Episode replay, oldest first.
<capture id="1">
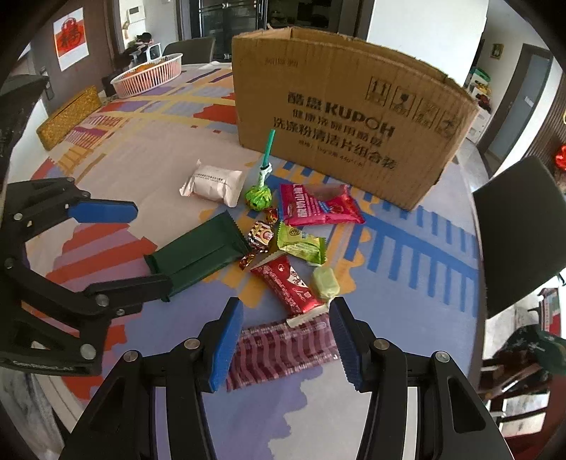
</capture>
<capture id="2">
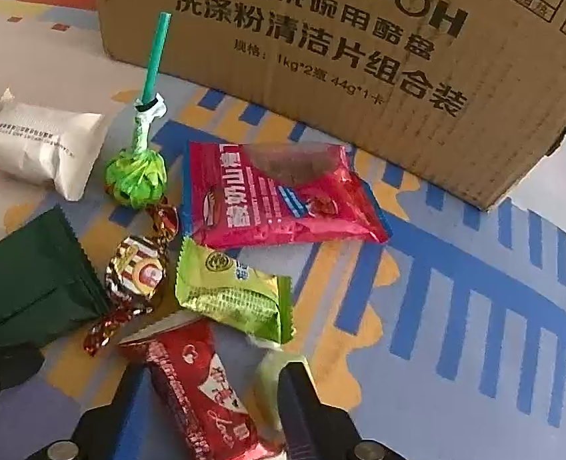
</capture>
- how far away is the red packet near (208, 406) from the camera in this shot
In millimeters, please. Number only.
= 110
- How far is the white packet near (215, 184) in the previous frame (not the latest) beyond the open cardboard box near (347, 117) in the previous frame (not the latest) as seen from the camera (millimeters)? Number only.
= 30
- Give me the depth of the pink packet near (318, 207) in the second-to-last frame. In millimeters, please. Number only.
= 196
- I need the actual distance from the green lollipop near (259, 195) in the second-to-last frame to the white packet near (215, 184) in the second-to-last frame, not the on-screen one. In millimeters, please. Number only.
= 46
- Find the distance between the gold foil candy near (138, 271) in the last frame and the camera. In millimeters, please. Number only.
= 129
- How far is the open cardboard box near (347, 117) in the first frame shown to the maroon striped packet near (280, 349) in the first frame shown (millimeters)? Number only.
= 198
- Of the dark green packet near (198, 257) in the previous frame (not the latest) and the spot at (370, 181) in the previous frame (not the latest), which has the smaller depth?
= dark green packet near (198, 257) in the previous frame (not the latest)
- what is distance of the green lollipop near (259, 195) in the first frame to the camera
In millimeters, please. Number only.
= 195
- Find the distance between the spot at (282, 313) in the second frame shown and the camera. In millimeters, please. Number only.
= 137
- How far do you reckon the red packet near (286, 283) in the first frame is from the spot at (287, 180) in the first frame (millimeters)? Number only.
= 127
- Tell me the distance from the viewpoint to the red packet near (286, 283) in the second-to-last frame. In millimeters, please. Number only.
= 156
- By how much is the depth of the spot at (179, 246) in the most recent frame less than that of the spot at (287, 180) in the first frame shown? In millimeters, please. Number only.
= 92
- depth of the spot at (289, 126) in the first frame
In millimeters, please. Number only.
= 204
